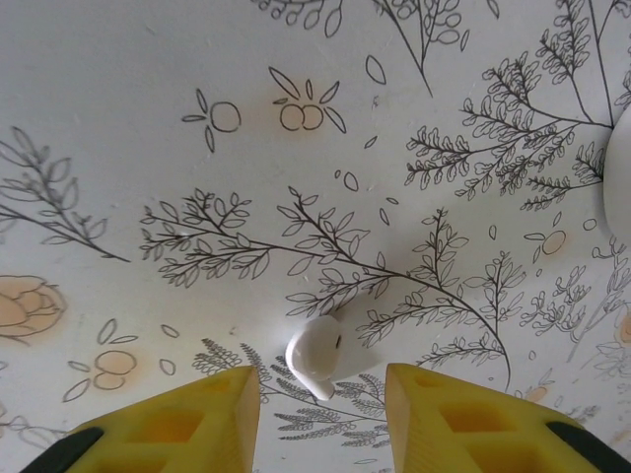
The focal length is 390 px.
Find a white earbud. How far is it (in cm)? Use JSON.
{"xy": [312, 354], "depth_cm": 10.8}
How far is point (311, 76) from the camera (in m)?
0.072
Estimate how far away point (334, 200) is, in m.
0.088
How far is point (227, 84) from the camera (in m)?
0.068
